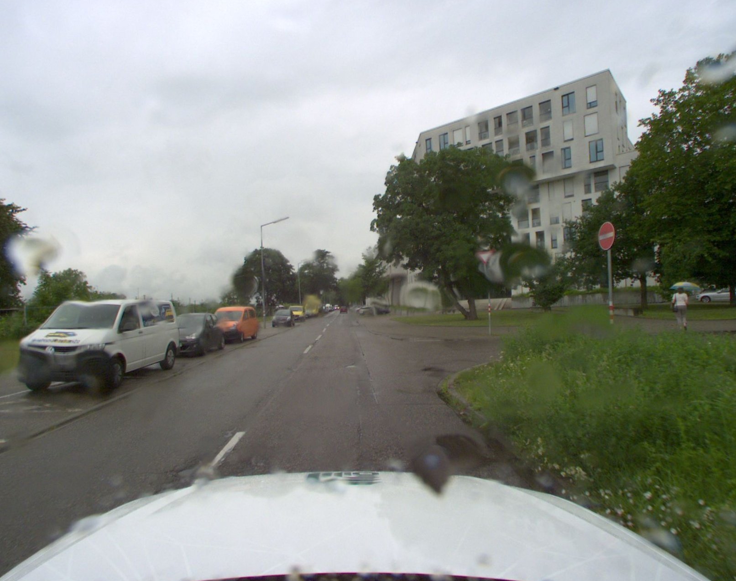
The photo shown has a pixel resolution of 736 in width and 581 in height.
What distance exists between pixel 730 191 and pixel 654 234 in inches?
183

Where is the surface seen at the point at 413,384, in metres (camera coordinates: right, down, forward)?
(0.84, 1.82, 8.64)

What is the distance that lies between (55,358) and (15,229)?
29393 mm

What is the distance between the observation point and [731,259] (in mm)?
31301

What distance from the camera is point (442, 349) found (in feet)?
48.8

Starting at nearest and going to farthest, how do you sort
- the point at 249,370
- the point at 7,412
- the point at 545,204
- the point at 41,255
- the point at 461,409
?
the point at 461,409, the point at 7,412, the point at 249,370, the point at 41,255, the point at 545,204

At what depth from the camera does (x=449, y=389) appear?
7.74m

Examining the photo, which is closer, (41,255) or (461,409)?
(461,409)

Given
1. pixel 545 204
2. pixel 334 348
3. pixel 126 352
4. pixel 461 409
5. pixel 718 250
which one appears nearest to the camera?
pixel 461 409

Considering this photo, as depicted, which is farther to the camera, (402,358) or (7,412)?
(402,358)

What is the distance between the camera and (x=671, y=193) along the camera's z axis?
30114 millimetres

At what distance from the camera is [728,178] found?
2726 cm

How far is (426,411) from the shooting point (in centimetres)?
658

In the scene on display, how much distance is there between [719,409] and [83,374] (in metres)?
9.89

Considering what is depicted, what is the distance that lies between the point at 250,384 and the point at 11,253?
33357mm

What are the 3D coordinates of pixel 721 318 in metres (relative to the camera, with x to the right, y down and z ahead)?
(17.68, 1.44, 23.68)

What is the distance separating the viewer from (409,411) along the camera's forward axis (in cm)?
661

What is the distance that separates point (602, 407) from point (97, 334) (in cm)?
927

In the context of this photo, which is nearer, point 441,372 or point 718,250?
point 441,372

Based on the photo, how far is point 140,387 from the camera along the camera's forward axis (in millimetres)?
9417

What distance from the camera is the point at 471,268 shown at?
2908 centimetres

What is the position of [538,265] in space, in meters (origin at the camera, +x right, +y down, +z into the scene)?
(10.40, -1.48, 28.35)

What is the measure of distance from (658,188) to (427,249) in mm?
15656
